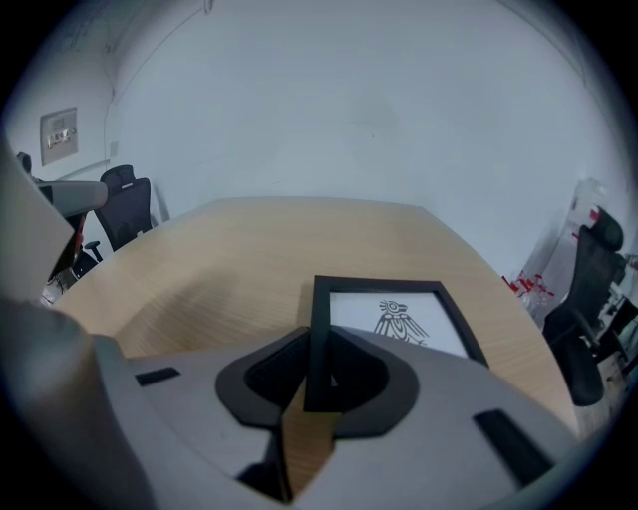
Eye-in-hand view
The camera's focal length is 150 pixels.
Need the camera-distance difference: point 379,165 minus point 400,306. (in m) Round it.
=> Something like 0.35 metres.
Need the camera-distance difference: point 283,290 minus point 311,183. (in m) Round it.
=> Something like -0.40 metres.
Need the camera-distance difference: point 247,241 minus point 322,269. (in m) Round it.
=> Something like 0.07 metres.
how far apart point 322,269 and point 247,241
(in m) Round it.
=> 0.16 metres or so.
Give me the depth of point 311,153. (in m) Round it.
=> I'd say 0.51 metres.
